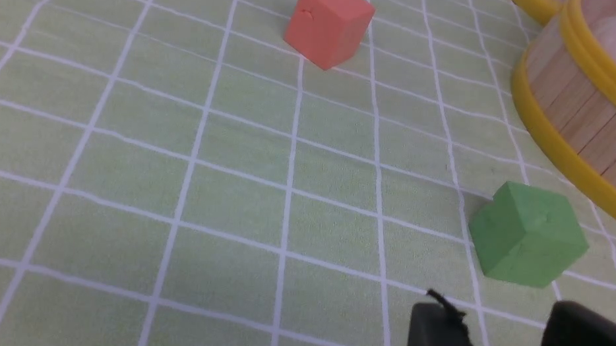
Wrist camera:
Operator: Tell me the distance between the camera and pixel x=188, y=197.
Robot: 0.259 m
Operator: Of pixel x=167, y=287 and pixel x=245, y=200, which has the smaller depth?
Robot: pixel x=167, y=287
Operator: Between pixel x=167, y=287 and pixel x=202, y=103, what's the distance?
Robot: 0.114 m
Operator: Identify whichever of pixel x=53, y=127 and pixel x=202, y=103 lies farther from the camera.
Robot: pixel x=202, y=103
Operator: Work out how far pixel x=245, y=200 is from pixel x=149, y=94.
Robot: 0.076 m
